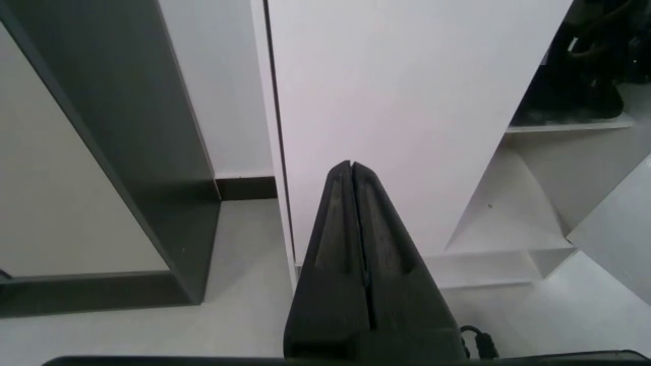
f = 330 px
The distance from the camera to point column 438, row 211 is 46.2 cm.
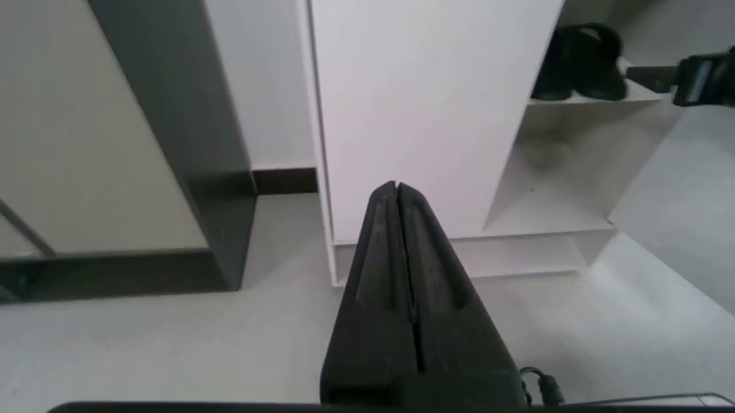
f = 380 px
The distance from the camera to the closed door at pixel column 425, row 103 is 43.2 cm.
